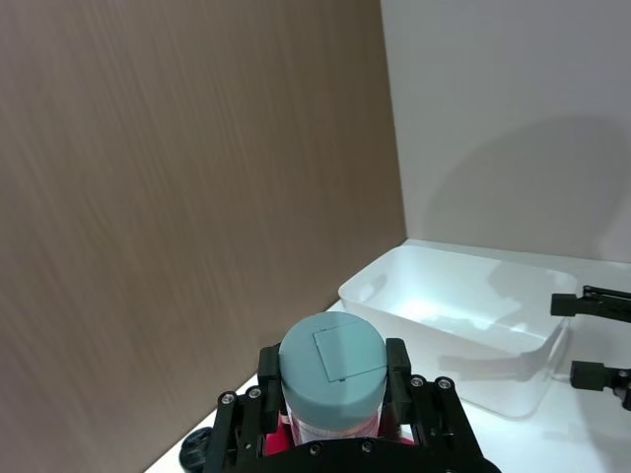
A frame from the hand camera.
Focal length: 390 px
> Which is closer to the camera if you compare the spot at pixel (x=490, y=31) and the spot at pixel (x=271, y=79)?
spot at pixel (x=271, y=79)
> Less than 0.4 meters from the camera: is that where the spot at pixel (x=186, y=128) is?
no
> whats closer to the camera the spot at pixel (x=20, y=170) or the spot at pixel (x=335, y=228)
spot at pixel (x=20, y=170)
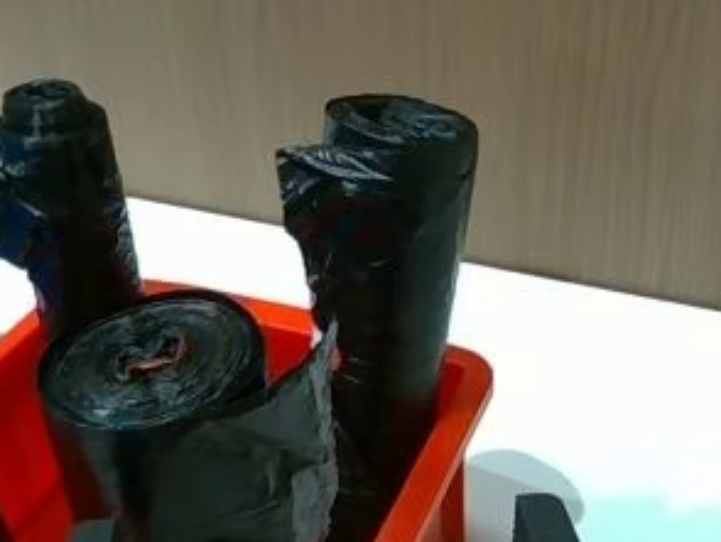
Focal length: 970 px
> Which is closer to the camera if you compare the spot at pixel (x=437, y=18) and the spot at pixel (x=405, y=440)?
spot at pixel (x=405, y=440)
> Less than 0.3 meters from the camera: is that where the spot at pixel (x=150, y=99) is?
no
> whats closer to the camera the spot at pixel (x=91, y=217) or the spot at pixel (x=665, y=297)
spot at pixel (x=91, y=217)
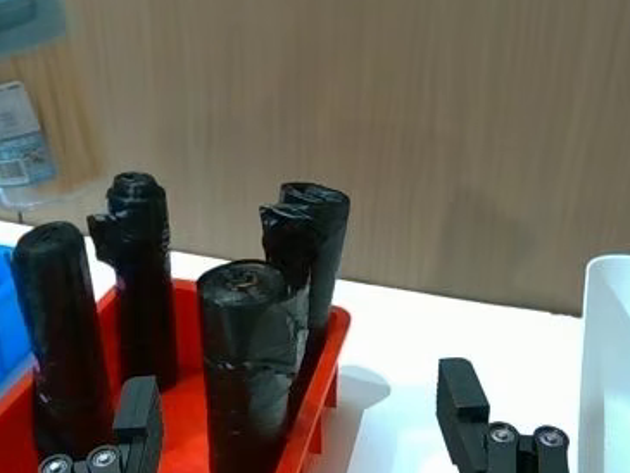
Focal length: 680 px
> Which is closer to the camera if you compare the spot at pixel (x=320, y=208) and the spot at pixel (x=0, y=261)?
spot at pixel (x=320, y=208)
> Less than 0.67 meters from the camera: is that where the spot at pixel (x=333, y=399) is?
yes
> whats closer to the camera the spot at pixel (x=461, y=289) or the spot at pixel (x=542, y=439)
spot at pixel (x=542, y=439)
